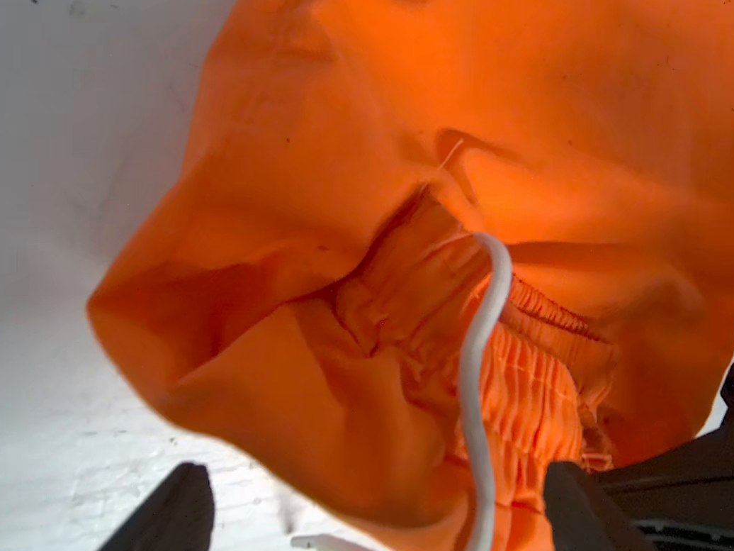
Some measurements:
- Determine the axial distance between the fingertips and the orange shorts at pixel (x=521, y=54). In cm, please. No need to be exact. Digits only.
= 14
- Would the jaws have to travel up or down in the wrist-cam image to be aimed directly at the orange shorts at pixel (x=521, y=54)?
= up
- How far to the side of the end effector does the orange shorts at pixel (x=521, y=54) lie in cm? No need to be exact. Digits only. Use signs: + is right.
= 6
